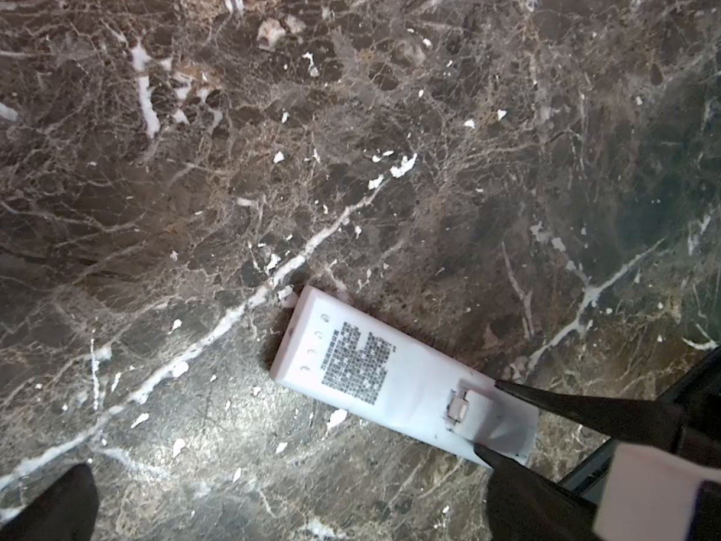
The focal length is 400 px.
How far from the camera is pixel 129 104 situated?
163 millimetres

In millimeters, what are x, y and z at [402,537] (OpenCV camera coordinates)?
(23, 155, 262)

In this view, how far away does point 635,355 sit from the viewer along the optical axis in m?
0.38

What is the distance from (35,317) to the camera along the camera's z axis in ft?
0.49

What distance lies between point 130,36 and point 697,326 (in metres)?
0.50

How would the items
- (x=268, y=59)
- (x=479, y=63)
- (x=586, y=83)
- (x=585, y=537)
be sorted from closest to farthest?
(x=585, y=537)
(x=268, y=59)
(x=479, y=63)
(x=586, y=83)

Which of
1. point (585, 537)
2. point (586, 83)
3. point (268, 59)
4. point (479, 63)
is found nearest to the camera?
point (585, 537)

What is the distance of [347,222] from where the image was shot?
8.96 inches

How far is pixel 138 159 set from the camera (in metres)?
0.17

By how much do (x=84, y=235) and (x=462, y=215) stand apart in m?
0.22

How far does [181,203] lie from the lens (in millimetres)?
178

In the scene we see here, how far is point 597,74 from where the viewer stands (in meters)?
0.33

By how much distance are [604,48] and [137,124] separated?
342 mm

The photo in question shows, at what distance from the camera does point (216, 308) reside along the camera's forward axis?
0.19 meters

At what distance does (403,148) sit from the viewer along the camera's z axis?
0.800 ft

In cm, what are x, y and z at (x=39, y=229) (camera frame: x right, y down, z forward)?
(-13.7, -1.6, 14.8)

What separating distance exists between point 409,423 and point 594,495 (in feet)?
0.69

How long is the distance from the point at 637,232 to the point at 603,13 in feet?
0.53

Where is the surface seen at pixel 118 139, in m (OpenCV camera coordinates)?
(-0.110, -0.056, 0.162)

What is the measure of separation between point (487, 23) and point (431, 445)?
10.09 inches

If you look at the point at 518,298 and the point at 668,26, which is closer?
the point at 518,298

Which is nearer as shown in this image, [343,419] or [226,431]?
[226,431]
